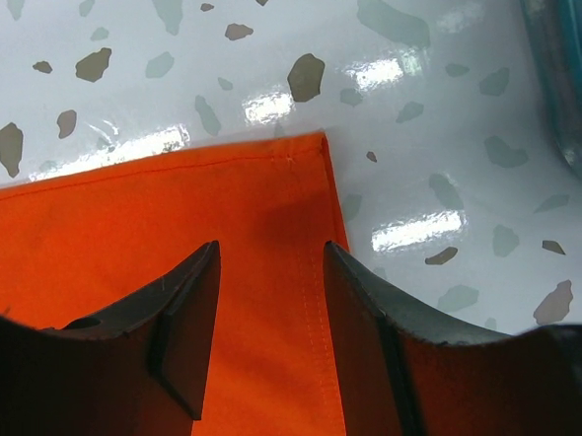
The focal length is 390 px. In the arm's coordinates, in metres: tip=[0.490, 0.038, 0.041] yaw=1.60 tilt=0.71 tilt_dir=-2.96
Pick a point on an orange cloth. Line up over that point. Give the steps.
Orange cloth: at (50, 251)
Spot straight below the gripper: (278, 235)
Gap right in the picture ≈ -0.111 m
Gap up in the picture ≈ -0.011 m
Picture right, in the arm's axes = (cos(yaw), sin(yaw)) = (cos(1.60), sin(1.60)) = (-0.029, 1.000)
Picture up, in the arm's axes = (-sin(yaw), cos(yaw)) = (-1.000, -0.029)
Move = gap right × picture right + gap up × picture up = -0.111 × (-0.029, 1.000) + (-0.011) × (-1.000, -0.029) = (0.014, -0.111) m
Target = tip + move = (0.490, 0.038) + (0.014, -0.111) = (0.504, -0.073) m
Distance to move = √(0.014² + (-0.111)²) = 0.112 m
Lined up already (within 0.02 m)? 0.112 ≥ 0.02, so no
